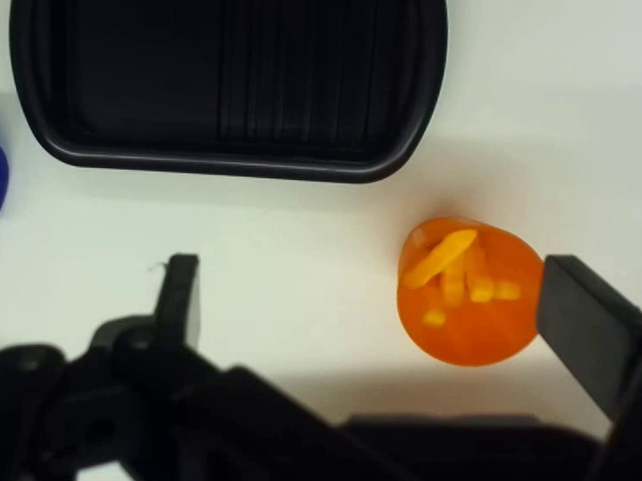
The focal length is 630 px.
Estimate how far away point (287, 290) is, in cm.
42.8
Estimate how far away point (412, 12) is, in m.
0.371
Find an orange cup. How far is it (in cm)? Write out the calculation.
Pixel: (469, 311)
Opposite edges: (462, 364), (474, 221)
Size in pixels = sqrt((474 - 462)^2 + (364 - 221)^2) = 144 px
Physical size: about 8.4 cm
Depth = focal length * physical size / size in pixels = 630 * 8.4 / 144 = 36.8 cm
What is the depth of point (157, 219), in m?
0.427
